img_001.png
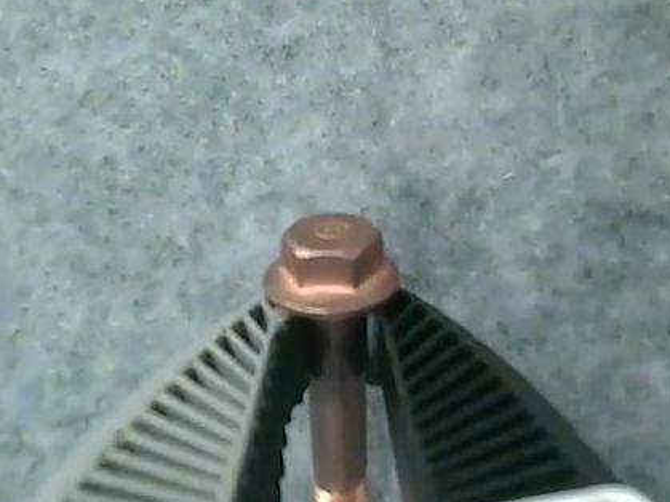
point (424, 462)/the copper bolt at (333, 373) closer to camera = point (424, 462)
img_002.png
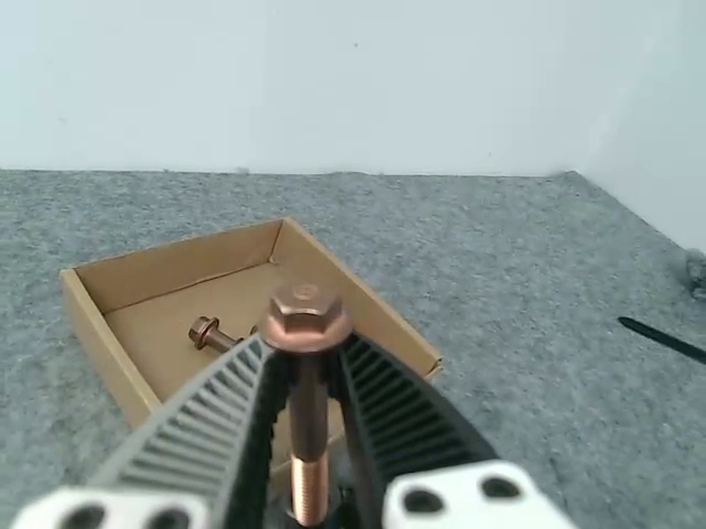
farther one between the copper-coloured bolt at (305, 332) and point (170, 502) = the copper-coloured bolt at (305, 332)
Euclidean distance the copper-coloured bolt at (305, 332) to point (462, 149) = 57.6 centimetres
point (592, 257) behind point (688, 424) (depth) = 16.9 centimetres
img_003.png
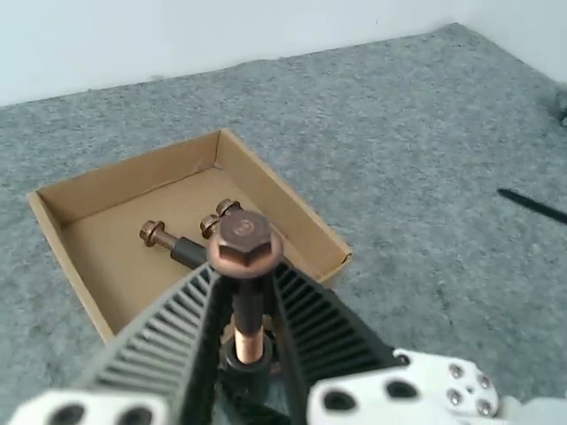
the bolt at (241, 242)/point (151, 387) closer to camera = point (151, 387)
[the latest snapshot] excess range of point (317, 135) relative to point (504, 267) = 10.3 centimetres
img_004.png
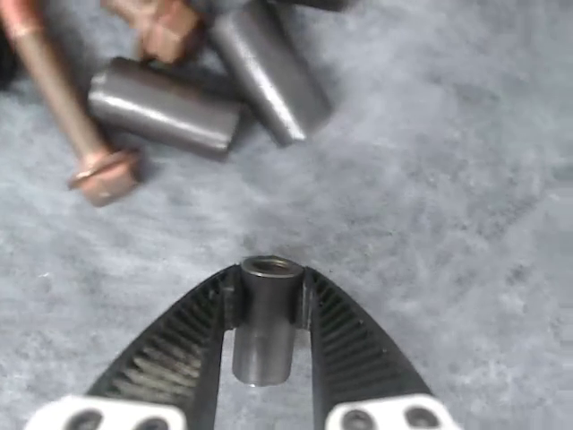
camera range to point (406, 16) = 11.0 centimetres
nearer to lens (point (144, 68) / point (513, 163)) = point (144, 68)
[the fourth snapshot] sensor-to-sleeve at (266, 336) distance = 11.5 centimetres
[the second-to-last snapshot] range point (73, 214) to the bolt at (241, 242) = 26.3 centimetres
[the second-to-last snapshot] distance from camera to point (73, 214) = 31.7 centimetres
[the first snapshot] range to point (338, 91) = 17.3 centimetres
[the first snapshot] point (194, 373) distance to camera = 10.7 centimetres
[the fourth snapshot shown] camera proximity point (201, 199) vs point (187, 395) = point (187, 395)
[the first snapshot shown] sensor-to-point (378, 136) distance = 17.0 centimetres
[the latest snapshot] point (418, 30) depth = 11.1 centimetres
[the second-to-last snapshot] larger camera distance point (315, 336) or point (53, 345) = point (53, 345)
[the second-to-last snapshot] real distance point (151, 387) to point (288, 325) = 3.4 centimetres
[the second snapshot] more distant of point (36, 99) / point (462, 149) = point (462, 149)
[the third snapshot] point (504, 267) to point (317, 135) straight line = 22.9 centimetres
